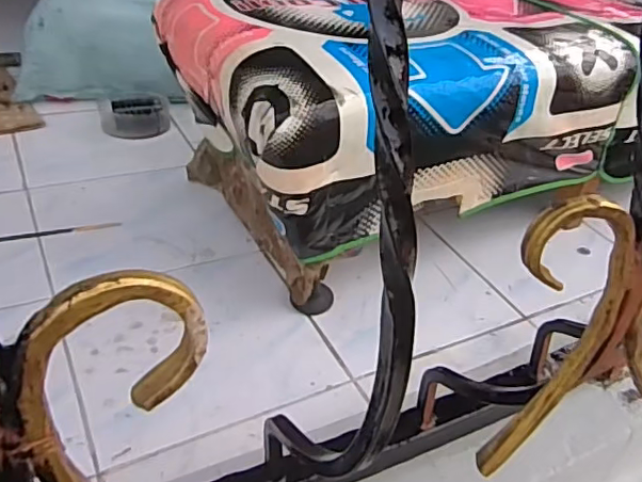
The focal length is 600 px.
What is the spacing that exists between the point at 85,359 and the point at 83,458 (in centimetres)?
13.9

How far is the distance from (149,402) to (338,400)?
56.3 centimetres

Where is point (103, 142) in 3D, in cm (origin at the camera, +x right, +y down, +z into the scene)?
(-44.3, -20.4, 128.8)

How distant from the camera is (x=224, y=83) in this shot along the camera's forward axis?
2.439 feet

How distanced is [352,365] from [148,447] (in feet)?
0.851

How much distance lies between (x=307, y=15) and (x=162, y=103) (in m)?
0.514

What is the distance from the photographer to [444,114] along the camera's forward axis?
73.8 cm

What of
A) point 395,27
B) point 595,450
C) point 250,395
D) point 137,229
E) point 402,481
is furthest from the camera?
point 137,229

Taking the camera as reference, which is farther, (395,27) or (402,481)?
(402,481)

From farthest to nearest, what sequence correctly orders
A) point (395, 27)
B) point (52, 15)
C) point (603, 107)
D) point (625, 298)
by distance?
point (52, 15), point (603, 107), point (625, 298), point (395, 27)

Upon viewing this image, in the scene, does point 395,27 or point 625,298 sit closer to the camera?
point 395,27

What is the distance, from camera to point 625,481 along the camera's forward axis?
2.145 feet

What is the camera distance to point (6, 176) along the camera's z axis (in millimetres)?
1084

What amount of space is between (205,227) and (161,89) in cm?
48.0

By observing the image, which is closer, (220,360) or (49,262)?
(220,360)

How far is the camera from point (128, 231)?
0.997 metres

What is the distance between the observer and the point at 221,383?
75.0 centimetres

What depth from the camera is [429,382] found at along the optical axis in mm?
471

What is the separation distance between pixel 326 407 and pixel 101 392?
26.3 cm

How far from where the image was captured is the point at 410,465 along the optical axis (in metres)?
0.530

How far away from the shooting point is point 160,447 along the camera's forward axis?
681 millimetres

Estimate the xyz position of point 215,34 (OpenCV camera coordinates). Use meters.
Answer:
(-0.131, -0.261, 0.775)

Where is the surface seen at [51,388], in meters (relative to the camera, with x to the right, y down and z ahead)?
(-0.313, 0.173, 0.743)
